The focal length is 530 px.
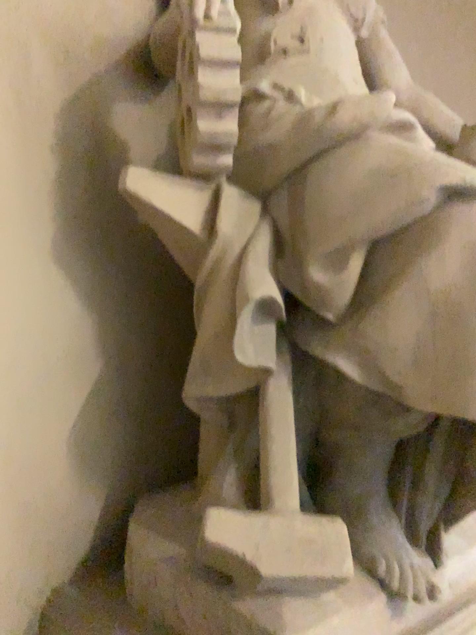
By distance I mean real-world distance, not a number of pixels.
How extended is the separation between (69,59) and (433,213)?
1.29 m

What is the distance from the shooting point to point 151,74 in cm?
219

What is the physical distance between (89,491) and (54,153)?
3.72ft

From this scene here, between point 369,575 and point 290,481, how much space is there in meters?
0.36

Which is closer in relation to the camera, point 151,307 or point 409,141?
point 409,141

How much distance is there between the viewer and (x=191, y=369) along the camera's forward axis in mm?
1631

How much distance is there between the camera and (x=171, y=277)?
2242mm

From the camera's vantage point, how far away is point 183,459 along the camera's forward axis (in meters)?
2.26

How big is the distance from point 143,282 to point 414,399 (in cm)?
119

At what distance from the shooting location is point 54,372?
1.70m

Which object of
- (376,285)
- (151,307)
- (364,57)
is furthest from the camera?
(364,57)

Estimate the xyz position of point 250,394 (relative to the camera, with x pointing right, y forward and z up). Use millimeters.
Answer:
(35, 1629, -240)

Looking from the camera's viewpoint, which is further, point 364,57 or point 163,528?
point 364,57

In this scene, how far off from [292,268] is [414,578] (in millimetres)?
911

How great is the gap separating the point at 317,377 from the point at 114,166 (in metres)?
1.09

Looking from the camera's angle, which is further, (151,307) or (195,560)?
(151,307)

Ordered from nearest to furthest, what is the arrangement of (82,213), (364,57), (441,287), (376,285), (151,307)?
(441,287) → (376,285) → (82,213) → (151,307) → (364,57)

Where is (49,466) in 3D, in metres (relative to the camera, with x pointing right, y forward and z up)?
(-0.59, 1.67, -0.47)

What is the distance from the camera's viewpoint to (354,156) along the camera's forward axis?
151 centimetres

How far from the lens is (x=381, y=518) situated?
4.98 ft

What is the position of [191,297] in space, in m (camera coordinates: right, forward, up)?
(-0.21, 2.29, 0.08)

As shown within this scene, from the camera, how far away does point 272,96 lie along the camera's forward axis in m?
1.88

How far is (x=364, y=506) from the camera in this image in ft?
5.04
